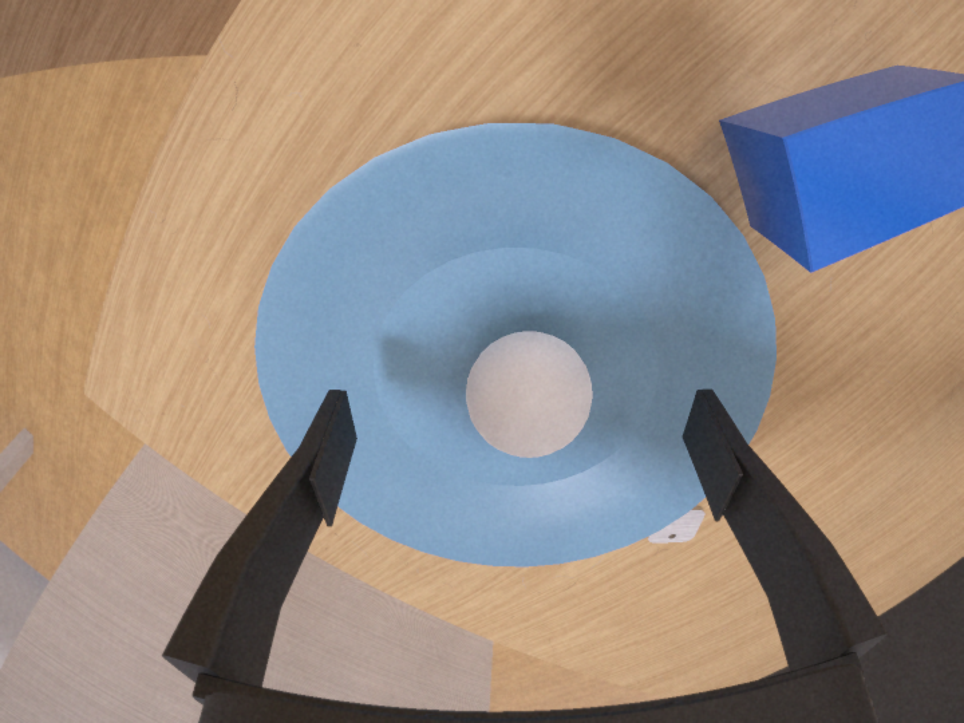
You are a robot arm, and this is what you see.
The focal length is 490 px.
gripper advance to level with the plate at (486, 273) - 3.3 cm
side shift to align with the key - 8.5 cm to the right
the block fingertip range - 11.7 cm
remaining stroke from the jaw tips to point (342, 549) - 3.4 cm
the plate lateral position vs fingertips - 1.2 cm to the left
